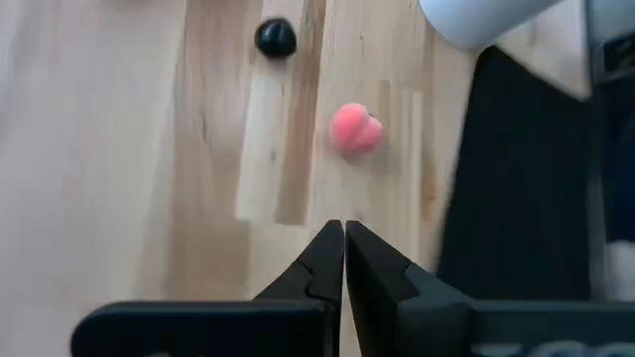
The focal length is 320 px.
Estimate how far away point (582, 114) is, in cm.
31.1
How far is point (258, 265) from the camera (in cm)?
18.2
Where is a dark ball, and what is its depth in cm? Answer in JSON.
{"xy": [276, 37], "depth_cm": 18.6}
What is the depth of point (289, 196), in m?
0.20
